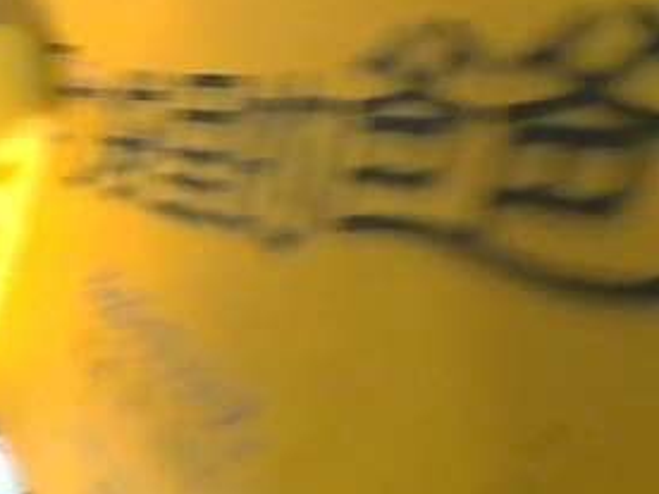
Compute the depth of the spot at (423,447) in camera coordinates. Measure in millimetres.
69 millimetres

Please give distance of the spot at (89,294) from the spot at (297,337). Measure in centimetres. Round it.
4 centimetres

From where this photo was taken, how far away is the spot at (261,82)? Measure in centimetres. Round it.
8 centimetres

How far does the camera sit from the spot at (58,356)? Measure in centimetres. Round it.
12 centimetres

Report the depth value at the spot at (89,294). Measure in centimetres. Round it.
11 centimetres

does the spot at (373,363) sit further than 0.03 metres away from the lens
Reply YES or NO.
YES

